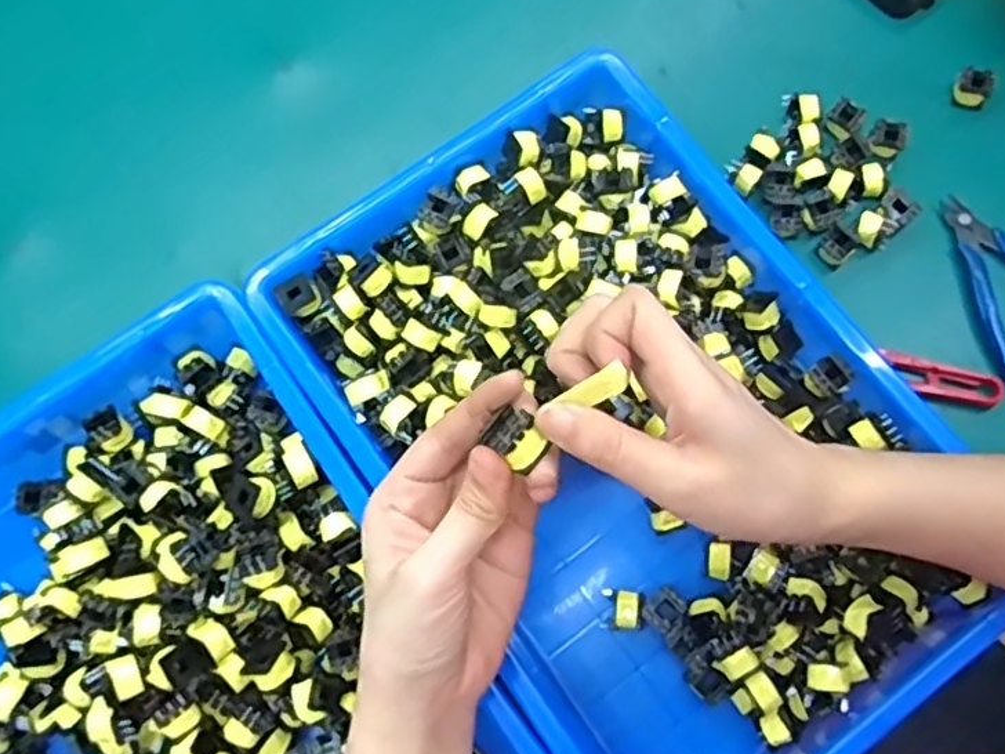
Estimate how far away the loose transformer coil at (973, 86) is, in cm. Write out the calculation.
Edge pixels: (951, 89), (993, 88)
Actual size ≈ 2.7 cm
Size in the image = √((993 - 951)² + (89 - 88)²) = 42 px
Focal length ≈ 820 px
Depth = focal length × actual size / size in the image = 820 × 2.7 / 42 = 52.7 cm
